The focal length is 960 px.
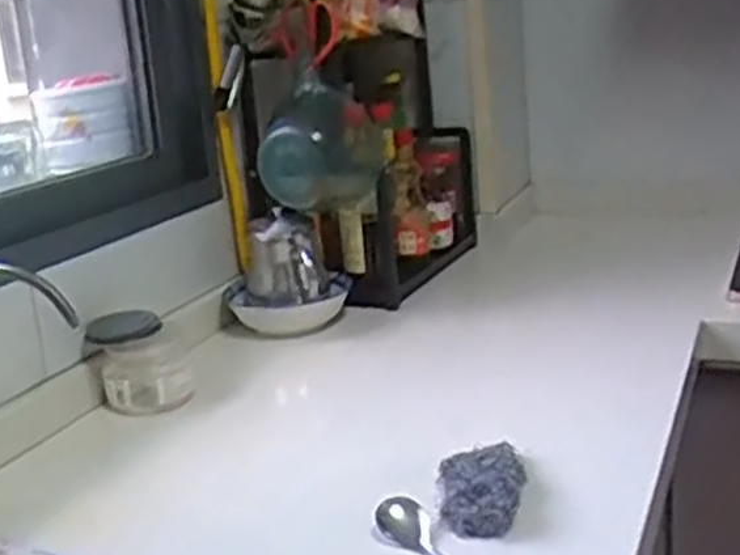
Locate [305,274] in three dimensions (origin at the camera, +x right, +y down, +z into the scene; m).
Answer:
(-0.082, -0.004, 1.215)

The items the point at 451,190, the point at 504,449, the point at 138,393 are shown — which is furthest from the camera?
the point at 451,190

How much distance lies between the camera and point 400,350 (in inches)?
53.85

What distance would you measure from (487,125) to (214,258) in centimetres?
55.3

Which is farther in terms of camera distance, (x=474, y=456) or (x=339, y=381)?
(x=339, y=381)

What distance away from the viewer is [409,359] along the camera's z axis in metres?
1.37

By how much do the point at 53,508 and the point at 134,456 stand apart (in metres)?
0.12

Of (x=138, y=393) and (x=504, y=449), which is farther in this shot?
(x=138, y=393)

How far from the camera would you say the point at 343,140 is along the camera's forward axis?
1.28 meters

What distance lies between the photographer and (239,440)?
1.25 m

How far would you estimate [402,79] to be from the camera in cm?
153.1

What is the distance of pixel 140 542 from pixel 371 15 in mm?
821

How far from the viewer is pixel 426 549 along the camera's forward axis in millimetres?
736

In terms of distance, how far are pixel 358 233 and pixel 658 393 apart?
17.45 inches

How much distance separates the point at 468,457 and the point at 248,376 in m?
0.48

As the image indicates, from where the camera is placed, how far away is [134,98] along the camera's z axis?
1214 millimetres

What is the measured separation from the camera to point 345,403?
1.28 metres

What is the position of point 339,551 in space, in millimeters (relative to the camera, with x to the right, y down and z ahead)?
(-40, 358, 1263)

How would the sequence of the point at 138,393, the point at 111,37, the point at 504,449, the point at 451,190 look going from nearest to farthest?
the point at 504,449 < the point at 138,393 < the point at 111,37 < the point at 451,190

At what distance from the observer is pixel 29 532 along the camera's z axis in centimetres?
109.2

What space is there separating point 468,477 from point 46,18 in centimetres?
97.7

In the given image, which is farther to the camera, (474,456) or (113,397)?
(113,397)

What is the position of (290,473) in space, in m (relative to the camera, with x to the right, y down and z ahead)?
(-0.105, 0.257, 1.264)
